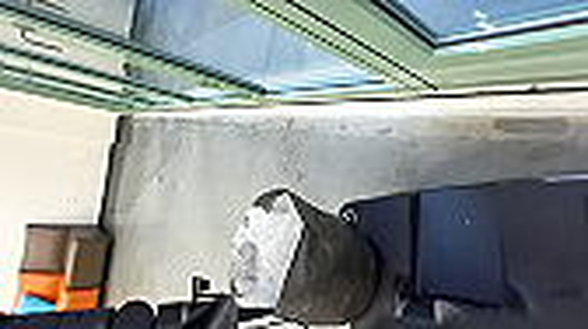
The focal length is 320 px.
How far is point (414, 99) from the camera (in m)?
1.059
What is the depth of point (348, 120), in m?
1.280
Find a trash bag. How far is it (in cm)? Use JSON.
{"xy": [306, 267], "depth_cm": 63.6}
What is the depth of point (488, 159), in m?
0.876
